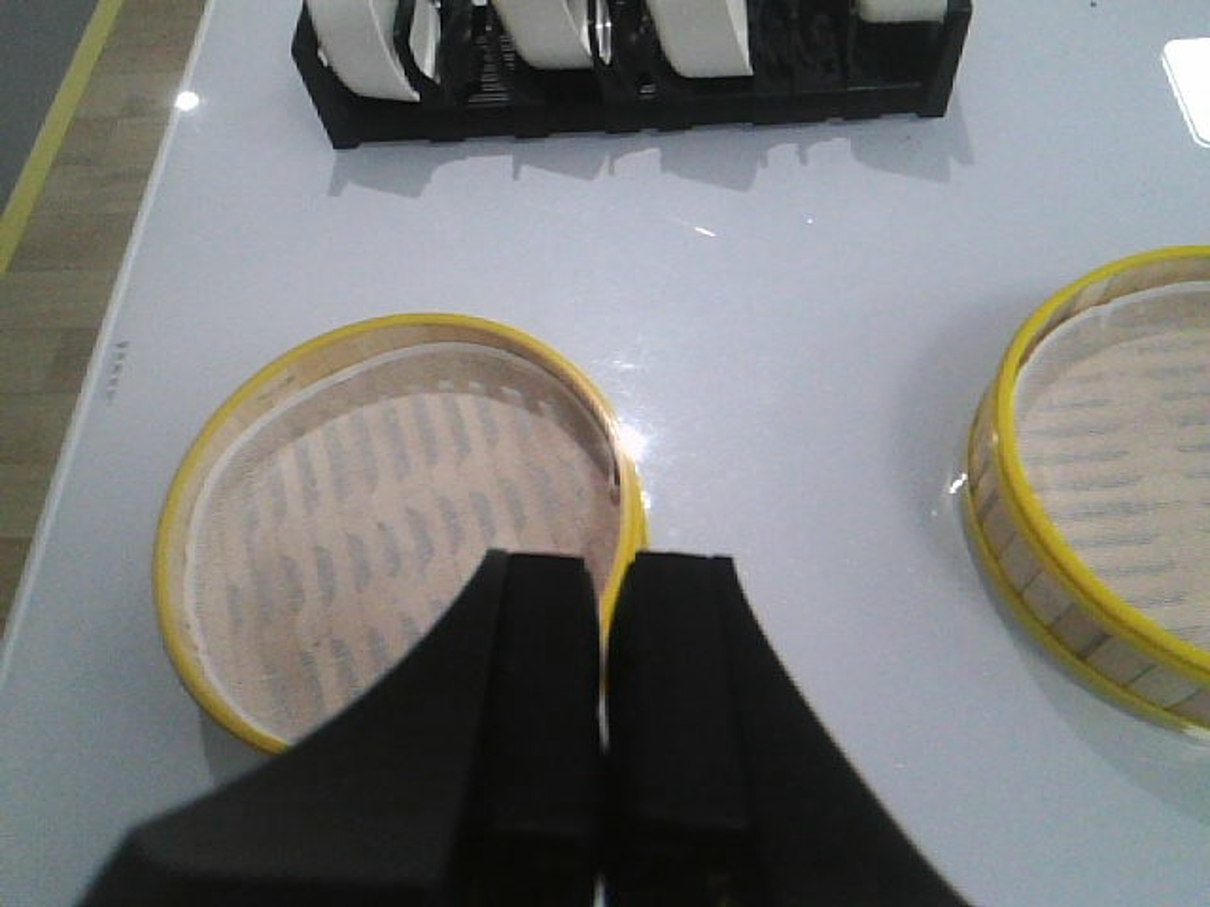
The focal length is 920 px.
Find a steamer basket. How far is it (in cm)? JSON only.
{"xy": [405, 444], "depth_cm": 48.3}
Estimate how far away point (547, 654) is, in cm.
9.3
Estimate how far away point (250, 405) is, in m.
0.469
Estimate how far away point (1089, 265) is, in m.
0.524
